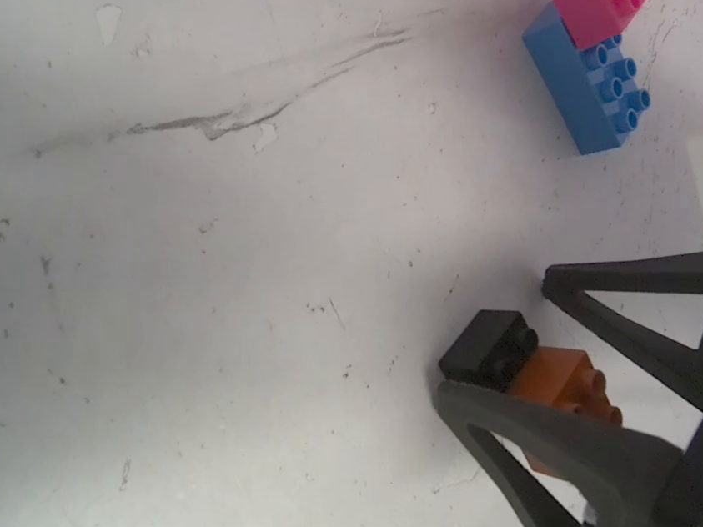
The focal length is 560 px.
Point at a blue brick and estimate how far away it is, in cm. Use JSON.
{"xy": [589, 76], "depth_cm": 24.4}
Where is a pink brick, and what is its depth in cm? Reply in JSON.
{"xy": [594, 10], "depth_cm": 22.4}
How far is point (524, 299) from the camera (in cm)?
24.2
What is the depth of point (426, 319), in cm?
21.2
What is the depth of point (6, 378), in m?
0.140
